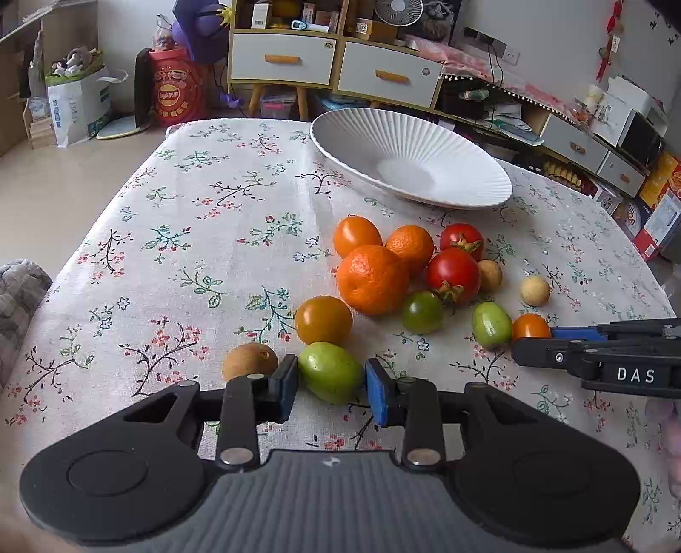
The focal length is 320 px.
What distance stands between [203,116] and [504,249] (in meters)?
1.27

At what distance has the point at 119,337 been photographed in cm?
15.6

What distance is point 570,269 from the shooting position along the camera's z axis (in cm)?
26.7

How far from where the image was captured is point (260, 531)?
40 mm

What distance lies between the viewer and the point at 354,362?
0.14 metres

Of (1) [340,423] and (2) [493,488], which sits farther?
(1) [340,423]

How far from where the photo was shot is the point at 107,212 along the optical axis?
0.23 metres

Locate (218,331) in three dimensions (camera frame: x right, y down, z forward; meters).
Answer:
(-0.064, 0.023, 0.172)

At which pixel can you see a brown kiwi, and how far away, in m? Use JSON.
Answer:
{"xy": [249, 362], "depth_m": 0.142}

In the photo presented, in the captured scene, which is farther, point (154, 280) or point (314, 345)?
point (154, 280)

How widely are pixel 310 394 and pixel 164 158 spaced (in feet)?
0.96

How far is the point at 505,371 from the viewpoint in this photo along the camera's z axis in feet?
0.59

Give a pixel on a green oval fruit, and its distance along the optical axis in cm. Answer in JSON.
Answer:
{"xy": [330, 372], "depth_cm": 13.9}

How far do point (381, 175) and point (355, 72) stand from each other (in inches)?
35.50

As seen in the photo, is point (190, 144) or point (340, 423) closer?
point (340, 423)

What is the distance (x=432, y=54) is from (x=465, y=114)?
0.28m

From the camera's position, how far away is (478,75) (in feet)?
2.90

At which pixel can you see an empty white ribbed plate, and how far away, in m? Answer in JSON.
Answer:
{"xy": [409, 158], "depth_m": 0.331}

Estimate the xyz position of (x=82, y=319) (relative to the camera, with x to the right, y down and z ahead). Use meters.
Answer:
(-0.159, 0.018, 0.157)

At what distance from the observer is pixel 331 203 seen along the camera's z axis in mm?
263

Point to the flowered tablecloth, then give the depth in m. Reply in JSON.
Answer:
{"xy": [192, 221], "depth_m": 0.229}
